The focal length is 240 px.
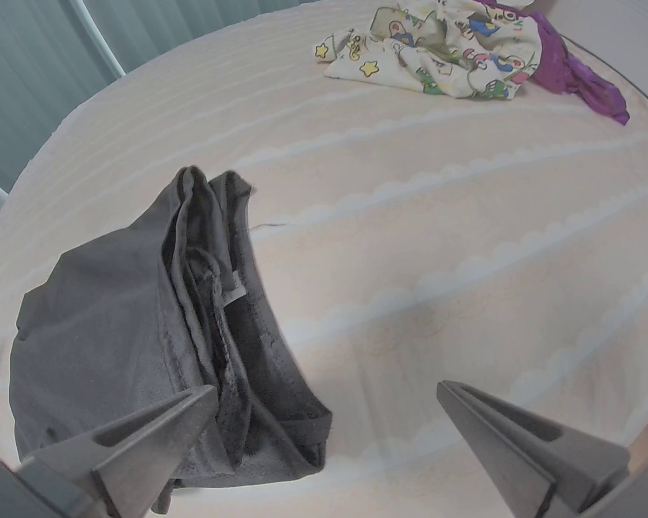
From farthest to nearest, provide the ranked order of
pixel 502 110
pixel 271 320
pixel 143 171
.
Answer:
pixel 143 171, pixel 502 110, pixel 271 320

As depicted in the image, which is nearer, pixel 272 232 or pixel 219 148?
pixel 272 232

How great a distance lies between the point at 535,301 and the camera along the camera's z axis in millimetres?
119

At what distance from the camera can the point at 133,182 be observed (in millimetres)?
232

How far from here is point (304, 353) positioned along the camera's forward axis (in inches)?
4.94

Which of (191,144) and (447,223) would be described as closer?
(447,223)

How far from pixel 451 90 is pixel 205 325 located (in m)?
0.321

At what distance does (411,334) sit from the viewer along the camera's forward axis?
12.3cm

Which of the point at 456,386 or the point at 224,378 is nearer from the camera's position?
the point at 456,386

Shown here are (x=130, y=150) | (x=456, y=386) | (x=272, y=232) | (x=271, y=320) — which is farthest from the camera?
(x=130, y=150)

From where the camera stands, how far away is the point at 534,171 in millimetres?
166

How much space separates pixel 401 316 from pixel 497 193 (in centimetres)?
12.7

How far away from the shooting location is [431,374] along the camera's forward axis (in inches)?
4.36

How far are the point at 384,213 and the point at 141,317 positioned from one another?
0.190 metres

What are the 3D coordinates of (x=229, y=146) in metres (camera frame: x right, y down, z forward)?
(-0.095, -0.115, 0.225)

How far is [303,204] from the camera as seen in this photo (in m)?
0.174

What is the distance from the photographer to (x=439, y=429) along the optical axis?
0.097 m

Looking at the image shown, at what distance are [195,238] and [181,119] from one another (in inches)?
10.26

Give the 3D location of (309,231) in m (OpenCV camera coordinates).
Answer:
(-0.010, -0.019, 0.163)

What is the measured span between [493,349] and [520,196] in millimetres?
125

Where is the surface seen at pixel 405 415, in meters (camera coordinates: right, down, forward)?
(0.041, 0.077, 0.103)

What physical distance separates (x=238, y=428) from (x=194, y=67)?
682 millimetres

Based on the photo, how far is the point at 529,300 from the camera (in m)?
0.120
